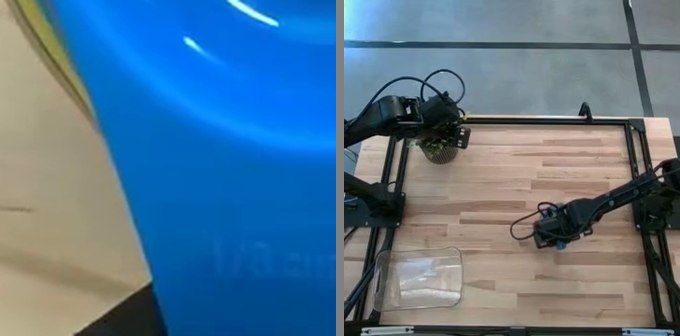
Checking pixel 58,161 against pixel 259,159, the one with less depth is pixel 259,159.
The distance between the lens and pixel 47,323 is 16.5 centimeters.
The direct distance between pixel 259,159 and pixel 39,323 works out to 12.1 centimeters.
Pixel 57,180 and pixel 8,14 are 3.8 centimeters apart.
Out of pixel 8,14 and pixel 39,323, the one further from the camera is pixel 39,323.
The z-distance from the camera to pixel 57,180 is 15.0 centimeters.
The distance from the camera to pixel 74,134 comes out to 14.5 centimeters.
